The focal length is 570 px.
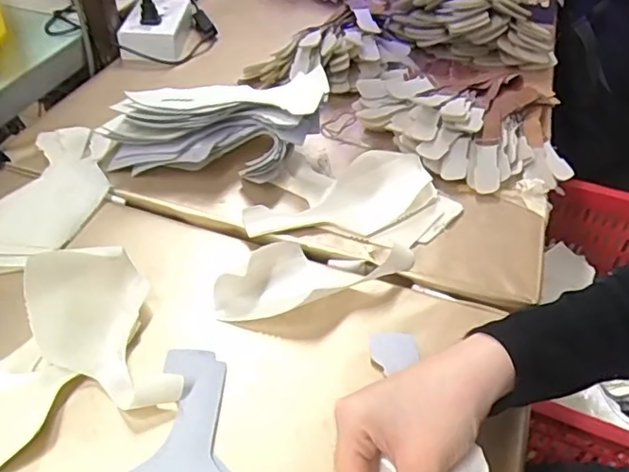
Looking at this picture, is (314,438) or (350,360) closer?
(314,438)

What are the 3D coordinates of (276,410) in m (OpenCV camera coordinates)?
(-0.026, 0.118, 0.387)

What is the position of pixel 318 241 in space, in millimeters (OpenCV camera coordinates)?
(4, 5, 502)

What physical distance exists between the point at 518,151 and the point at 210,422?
39.9 cm

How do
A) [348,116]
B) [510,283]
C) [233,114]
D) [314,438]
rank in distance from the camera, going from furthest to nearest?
1. [348,116]
2. [233,114]
3. [510,283]
4. [314,438]

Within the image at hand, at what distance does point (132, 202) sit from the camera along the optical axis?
53.6 cm

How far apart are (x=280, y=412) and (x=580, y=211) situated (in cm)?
66.5

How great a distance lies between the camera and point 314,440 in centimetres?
37.3

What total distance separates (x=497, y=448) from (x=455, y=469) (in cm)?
7.0

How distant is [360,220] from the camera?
0.520 m

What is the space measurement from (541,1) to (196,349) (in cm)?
72.6

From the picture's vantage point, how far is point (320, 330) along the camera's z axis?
0.437 meters

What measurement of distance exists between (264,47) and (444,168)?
367 millimetres

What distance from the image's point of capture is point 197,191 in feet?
1.775

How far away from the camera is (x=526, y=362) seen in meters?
0.333

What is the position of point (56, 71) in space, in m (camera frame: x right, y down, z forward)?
(-0.305, -0.195, 0.676)

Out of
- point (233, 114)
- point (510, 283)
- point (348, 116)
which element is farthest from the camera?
point (348, 116)

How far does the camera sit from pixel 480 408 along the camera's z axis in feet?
1.038

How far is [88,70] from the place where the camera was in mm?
711

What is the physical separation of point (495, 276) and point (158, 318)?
0.275 meters

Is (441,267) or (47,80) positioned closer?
(441,267)

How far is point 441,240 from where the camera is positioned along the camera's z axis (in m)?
0.506

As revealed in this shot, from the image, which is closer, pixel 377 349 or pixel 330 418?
pixel 330 418
